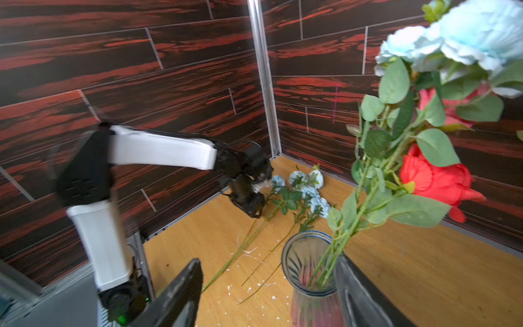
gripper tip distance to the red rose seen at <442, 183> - 8 inches
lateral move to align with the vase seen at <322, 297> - right by 3 inches
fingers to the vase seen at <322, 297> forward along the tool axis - 3 inches
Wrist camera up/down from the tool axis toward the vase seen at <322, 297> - down
